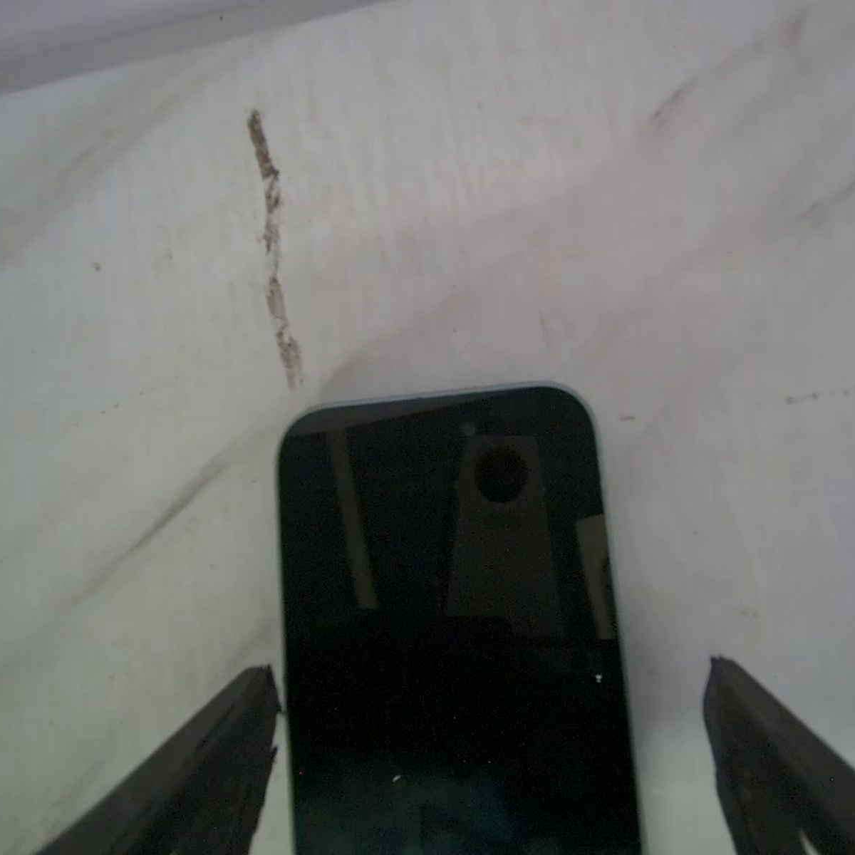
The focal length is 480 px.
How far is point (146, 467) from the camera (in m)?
0.117
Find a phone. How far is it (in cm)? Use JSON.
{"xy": [457, 687], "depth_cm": 10.1}
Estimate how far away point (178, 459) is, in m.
0.117
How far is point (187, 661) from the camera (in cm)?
11.1
